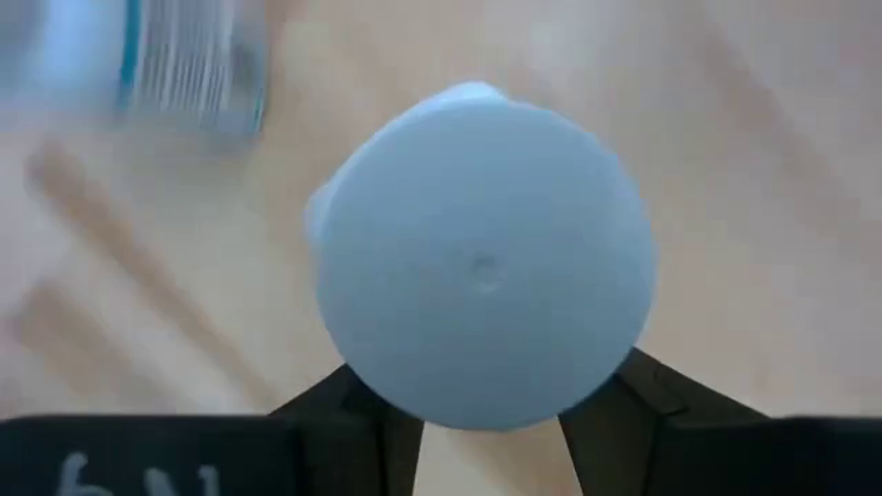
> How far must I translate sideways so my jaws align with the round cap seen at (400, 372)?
17 mm left
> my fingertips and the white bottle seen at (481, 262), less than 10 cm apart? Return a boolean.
True
